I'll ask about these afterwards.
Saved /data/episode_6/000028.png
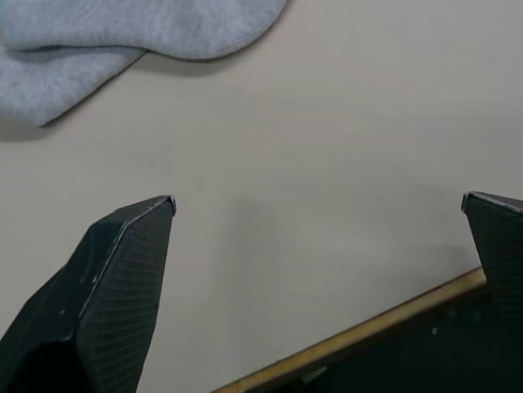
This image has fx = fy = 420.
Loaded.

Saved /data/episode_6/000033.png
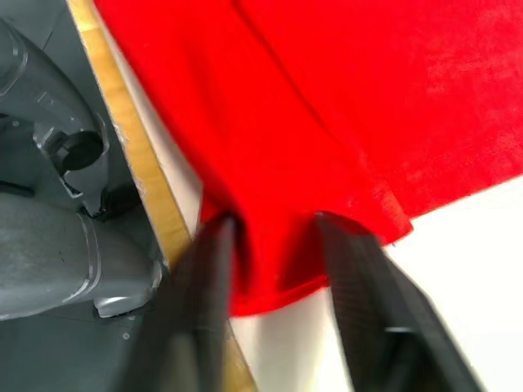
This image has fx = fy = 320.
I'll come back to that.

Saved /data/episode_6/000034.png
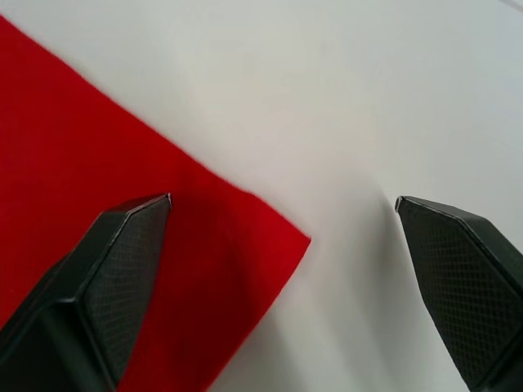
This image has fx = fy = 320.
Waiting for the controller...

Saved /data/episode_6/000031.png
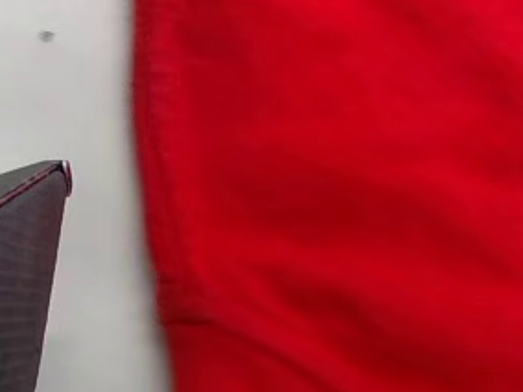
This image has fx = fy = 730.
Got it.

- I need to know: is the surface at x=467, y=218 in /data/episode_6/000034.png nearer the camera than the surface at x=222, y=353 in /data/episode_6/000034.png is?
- Yes.
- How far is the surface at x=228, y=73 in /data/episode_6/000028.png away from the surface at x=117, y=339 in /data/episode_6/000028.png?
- 13.1cm.
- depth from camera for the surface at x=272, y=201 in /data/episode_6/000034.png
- 10.8cm.
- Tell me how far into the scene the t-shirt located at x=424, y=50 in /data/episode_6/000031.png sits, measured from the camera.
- 17.5cm.
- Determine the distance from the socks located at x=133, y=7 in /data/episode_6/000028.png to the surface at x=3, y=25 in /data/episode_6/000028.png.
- 7.2cm.
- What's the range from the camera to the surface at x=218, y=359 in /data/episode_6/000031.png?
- 13.6cm.
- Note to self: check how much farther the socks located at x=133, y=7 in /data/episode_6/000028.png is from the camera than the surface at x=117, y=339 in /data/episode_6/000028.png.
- 12.5cm.
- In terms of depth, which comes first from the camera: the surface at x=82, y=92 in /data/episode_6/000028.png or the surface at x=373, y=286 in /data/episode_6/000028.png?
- The surface at x=373, y=286 in /data/episode_6/000028.png.
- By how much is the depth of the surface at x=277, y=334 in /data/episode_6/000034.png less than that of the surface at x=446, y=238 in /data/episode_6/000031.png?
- 5.6cm.
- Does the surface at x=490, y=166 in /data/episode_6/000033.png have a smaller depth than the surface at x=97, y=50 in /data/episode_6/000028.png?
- Yes.
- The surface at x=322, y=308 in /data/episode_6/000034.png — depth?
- 10.0cm.
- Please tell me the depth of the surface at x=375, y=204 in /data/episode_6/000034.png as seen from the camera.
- 11.3cm.
